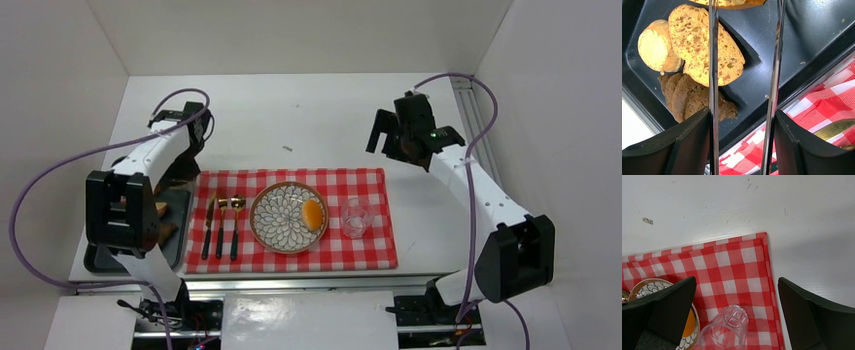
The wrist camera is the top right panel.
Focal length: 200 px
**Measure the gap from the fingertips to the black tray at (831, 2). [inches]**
5.1 inches

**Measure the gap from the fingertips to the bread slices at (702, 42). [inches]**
4.2 inches

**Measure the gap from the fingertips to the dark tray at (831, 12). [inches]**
4.9 inches

